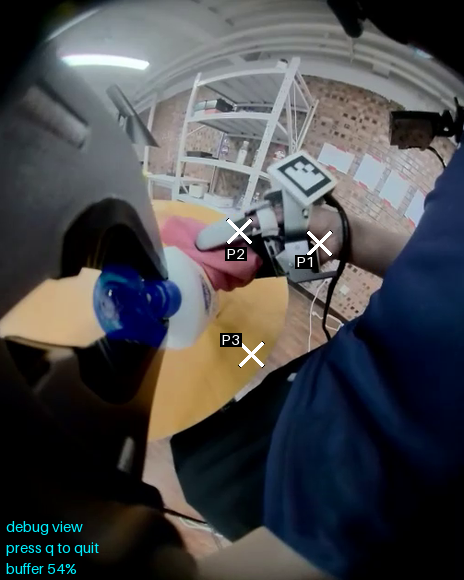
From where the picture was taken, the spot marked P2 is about 15 cm away.
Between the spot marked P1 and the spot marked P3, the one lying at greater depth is the spot marked P3.
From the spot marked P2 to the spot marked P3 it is 20 cm.
